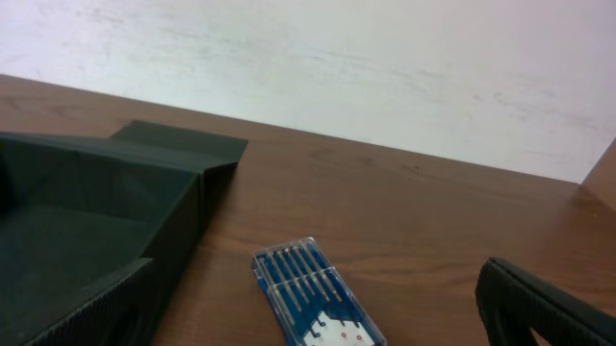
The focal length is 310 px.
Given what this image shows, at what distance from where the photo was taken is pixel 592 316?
0.06 m

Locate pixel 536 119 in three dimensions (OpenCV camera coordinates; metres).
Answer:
(0.418, -0.094, 0.558)

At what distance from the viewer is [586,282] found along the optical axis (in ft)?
1.24

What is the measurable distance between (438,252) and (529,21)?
401mm

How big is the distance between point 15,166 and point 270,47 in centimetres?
38.5

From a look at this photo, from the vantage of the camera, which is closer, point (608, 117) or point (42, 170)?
point (42, 170)

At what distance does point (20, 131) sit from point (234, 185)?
12.51 inches

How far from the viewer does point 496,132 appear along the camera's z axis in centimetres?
57.6

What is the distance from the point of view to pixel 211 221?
1.159 ft

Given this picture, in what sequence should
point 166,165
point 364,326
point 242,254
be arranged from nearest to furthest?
point 364,326
point 166,165
point 242,254

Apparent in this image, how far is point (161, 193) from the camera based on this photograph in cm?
30.4

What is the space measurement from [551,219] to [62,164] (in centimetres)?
65.6

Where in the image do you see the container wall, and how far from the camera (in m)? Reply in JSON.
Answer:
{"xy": [184, 211], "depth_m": 0.267}

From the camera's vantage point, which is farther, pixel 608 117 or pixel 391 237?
pixel 608 117

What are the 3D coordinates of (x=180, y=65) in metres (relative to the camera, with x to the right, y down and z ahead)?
(-0.227, -0.193, 0.565)

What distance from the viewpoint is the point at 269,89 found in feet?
1.88

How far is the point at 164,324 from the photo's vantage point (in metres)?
0.24

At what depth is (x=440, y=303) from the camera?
30.9 cm
